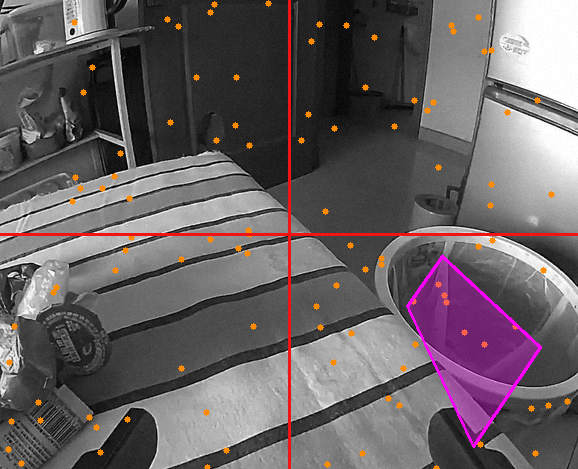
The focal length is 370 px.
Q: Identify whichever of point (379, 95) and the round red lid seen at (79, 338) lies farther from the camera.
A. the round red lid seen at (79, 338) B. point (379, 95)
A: B.
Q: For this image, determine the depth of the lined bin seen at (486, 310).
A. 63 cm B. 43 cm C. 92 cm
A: B.
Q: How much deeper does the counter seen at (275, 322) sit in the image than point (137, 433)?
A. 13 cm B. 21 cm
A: A.
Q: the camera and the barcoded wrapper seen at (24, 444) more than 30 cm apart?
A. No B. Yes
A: A.
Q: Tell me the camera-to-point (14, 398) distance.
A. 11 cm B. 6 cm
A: A.
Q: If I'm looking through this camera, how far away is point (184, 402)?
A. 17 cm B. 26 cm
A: A.
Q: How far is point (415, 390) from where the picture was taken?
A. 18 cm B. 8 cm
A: A.
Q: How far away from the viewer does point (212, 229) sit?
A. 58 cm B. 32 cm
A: B.
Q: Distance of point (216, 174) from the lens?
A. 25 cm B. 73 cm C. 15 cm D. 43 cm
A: D.
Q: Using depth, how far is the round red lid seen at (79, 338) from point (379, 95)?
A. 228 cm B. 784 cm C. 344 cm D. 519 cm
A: C.
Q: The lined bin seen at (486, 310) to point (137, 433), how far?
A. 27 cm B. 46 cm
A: B.
